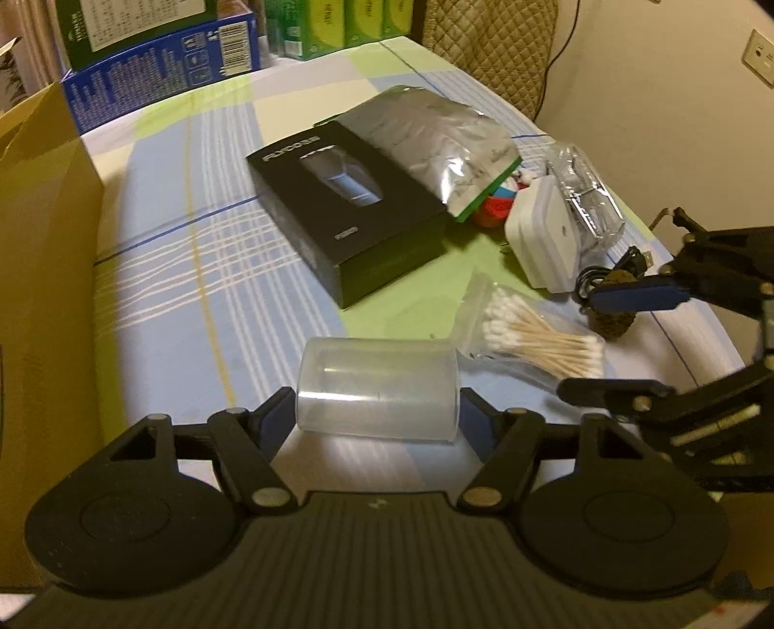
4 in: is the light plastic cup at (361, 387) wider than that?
no
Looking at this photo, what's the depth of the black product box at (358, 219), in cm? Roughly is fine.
20
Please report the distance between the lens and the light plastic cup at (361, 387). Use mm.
143
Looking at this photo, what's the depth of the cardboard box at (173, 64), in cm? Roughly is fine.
32
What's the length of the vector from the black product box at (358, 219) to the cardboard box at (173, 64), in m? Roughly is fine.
0.38
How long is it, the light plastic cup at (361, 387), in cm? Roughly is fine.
7
